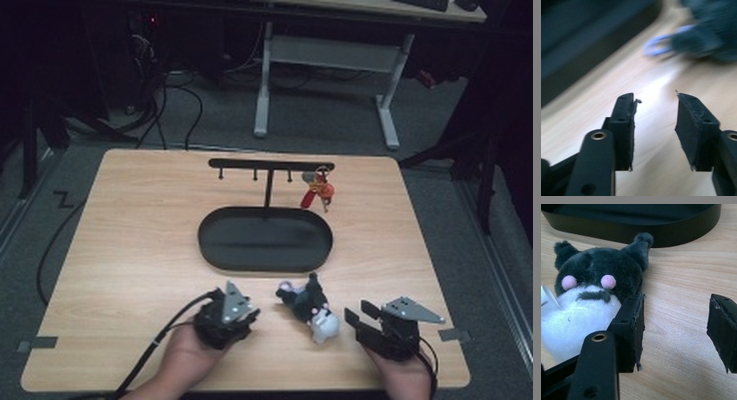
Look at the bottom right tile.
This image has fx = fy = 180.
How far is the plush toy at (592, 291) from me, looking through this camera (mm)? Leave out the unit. 121
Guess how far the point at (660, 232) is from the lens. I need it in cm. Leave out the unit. 19.2
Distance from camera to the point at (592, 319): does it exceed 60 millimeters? yes
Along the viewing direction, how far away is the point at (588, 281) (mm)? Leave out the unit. 132
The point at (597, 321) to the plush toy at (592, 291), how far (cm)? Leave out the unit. 2.4
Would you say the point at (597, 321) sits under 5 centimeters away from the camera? no
